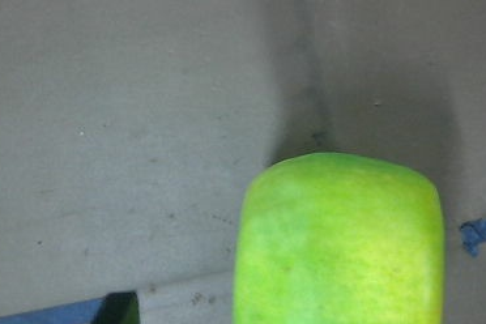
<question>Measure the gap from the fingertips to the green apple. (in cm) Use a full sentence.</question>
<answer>The green apple lies roughly 1.9 centimeters from the fingertips.</answer>
